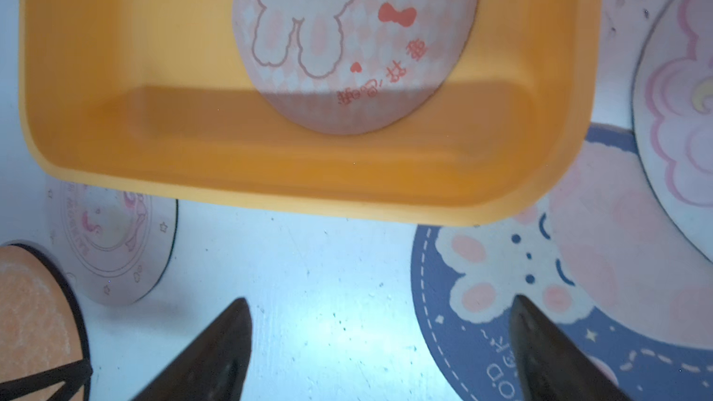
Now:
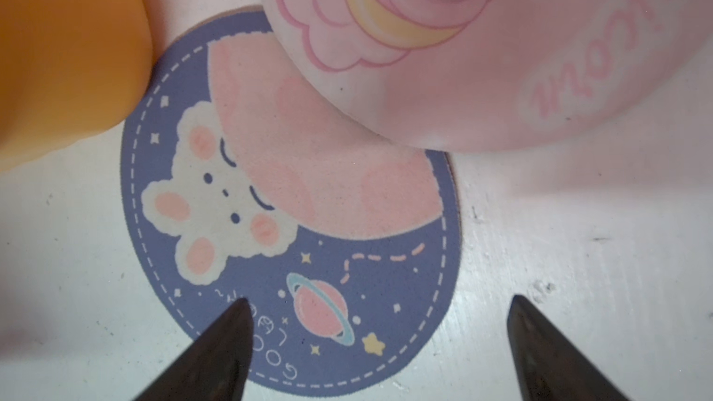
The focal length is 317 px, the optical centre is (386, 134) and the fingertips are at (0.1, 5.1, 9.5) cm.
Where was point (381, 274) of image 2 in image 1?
[666, 375]
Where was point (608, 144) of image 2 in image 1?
out of view
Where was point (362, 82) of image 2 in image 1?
out of view
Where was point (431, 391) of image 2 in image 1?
out of view
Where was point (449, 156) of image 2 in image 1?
out of view
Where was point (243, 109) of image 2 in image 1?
[576, 198]
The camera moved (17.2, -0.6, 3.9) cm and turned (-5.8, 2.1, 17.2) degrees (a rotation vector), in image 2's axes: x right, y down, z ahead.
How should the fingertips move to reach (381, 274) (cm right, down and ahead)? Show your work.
Same point in image 1: (666, 375)
Lens distortion: small
Without the rotation = (666, 375) rotated by (5.8, -2.1, -17.2) degrees = (681, 240)
Disparity in x = 681 − 381 = 300 px
Pixels from centre = 681 − 386 = 295 px
Depth = (focal length × move right − pixels from centre × move ahead) / disparity = (317 × 17.2 − 295 × 3.9) / 300 = (5452.4 − 1150.5) / 300 = 4301.9 / 300 = 14.3 cm
Right of the camera ≈ -0.2 cm
Down from the camera ≈ 5.9 cm
From the fingertips = (right, down, depth) − fingertips = (-0.2, 5.9, 14.3) − (0.1, 5.1, 9.5) = (-0.3, 0.8, 4.8) cm
Would closing now pinch that exact spot? no
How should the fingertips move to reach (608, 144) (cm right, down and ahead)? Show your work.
Same point in image 1: out of view, so can't triangulate
Depth ≈ 11.4 cm
Right of the camera = (x − centre x) × depth / focal length = (608 − 386) × 11.4 / 317 = 8.0 cm
Down from the camera = (y − centre y) × depth / focal length = (144 − 134) × 11.4 / 317 = 0.4 cm
From the fingertips = (right, down, depth) − fingertips = (8.0, 0.4, 11.4) − (0.1, 5.1, 9.5) = (7.9, -4.7, 1.9) cm
Would closing now pinch that exact spot? no
